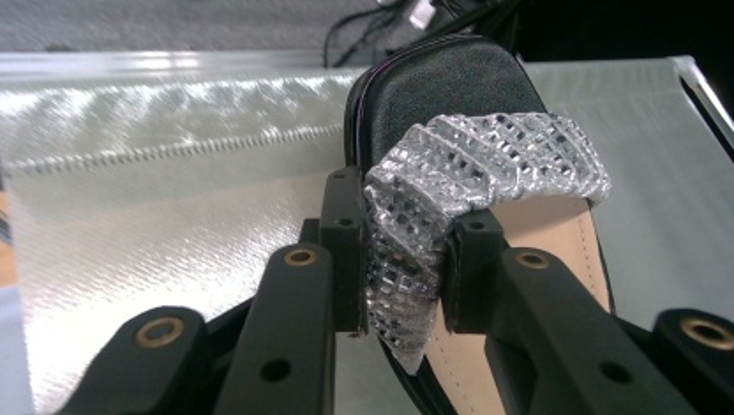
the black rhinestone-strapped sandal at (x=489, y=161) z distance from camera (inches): 3.7
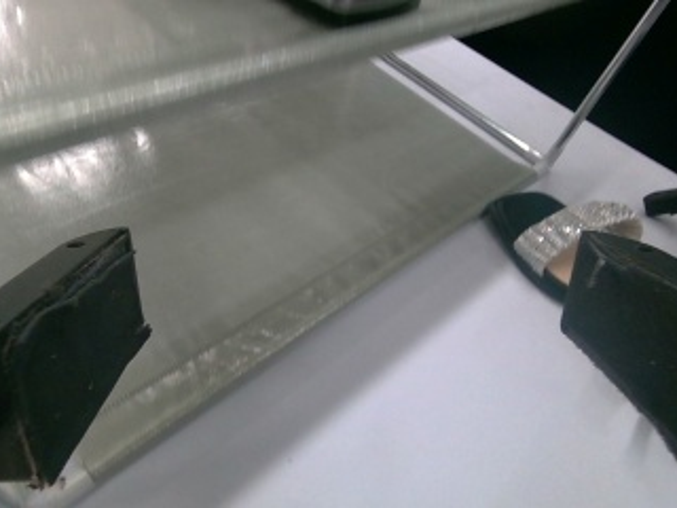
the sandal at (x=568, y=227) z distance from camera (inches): 13.4
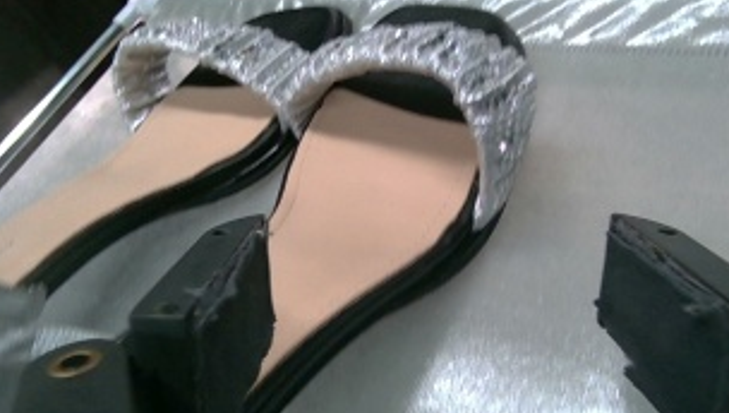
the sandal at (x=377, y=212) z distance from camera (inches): 6.7
